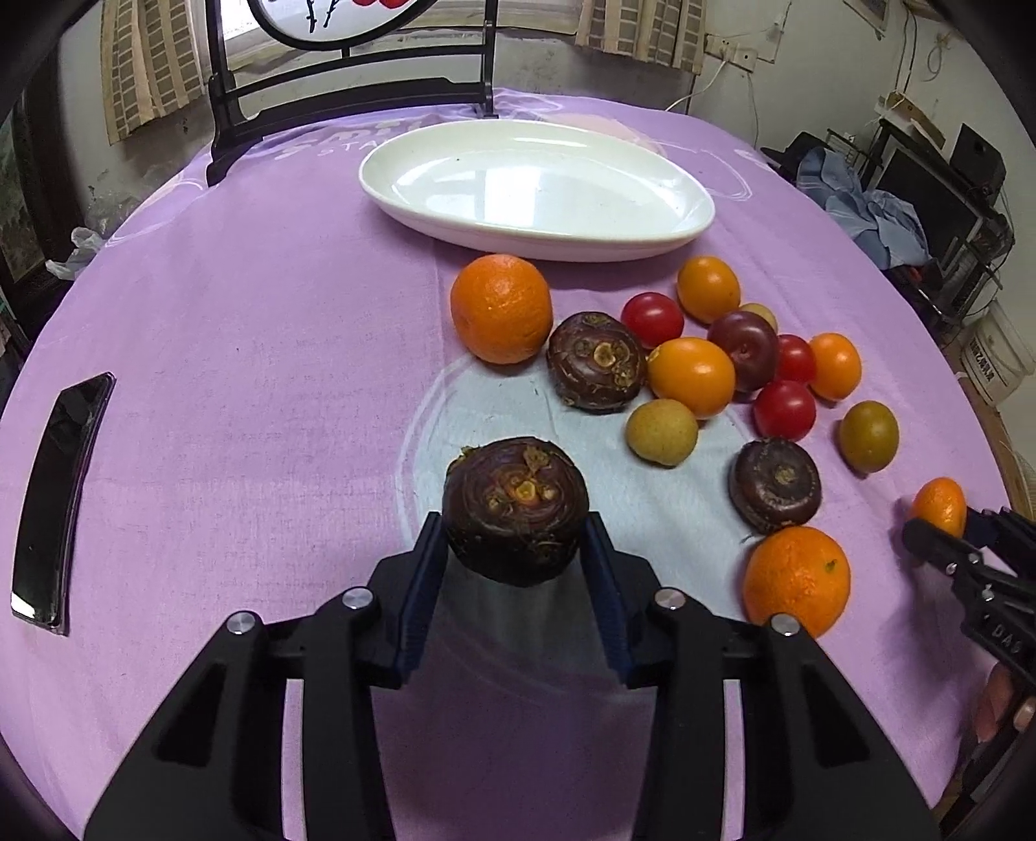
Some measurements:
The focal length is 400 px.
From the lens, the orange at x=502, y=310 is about 143 millimetres away.
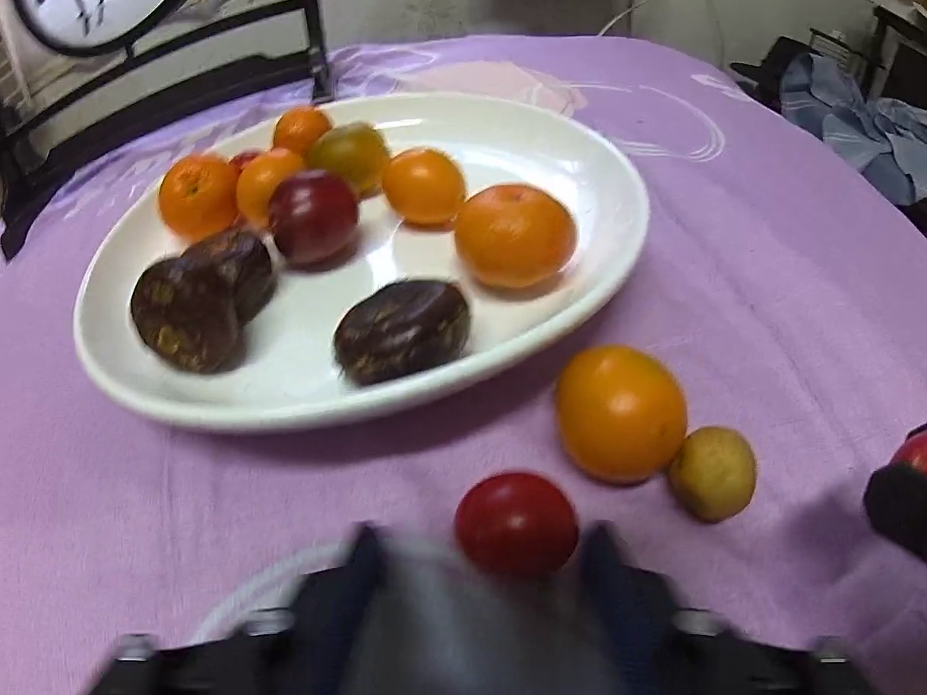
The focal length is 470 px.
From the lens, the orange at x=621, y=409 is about 115 millimetres away.
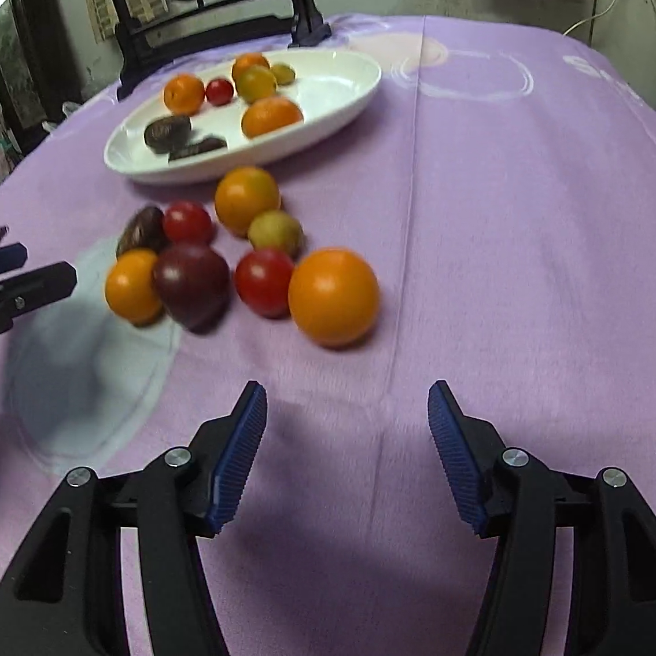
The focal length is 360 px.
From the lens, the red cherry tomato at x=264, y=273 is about 148 millimetres away.
